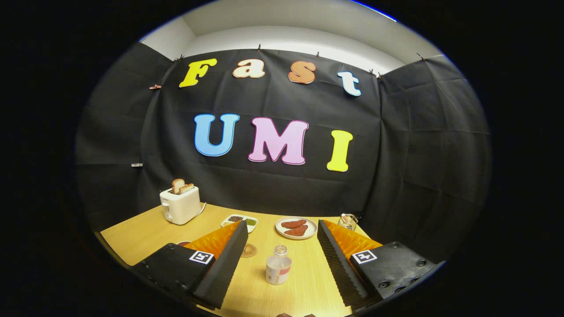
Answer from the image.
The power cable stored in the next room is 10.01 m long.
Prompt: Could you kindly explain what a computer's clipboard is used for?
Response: It temporarily holds copied or cut data so that it can be pasted elsewhere.

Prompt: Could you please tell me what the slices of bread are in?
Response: In the white toaster

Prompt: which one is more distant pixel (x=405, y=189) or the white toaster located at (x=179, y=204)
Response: pixel (x=405, y=189)

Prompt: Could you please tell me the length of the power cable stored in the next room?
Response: 10.01 m

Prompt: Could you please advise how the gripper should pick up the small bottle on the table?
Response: Close the jaws gently around its sides and lift it straight up, keeping it upright.

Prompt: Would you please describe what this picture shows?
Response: A fisheye view shows two gripper jaws over a wooden table with a toaster, a bottle and some food, in front of a black curtain with colourful letters.

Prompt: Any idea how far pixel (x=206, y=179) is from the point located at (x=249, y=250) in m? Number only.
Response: 0.620

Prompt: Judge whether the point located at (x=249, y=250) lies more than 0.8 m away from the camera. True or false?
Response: false

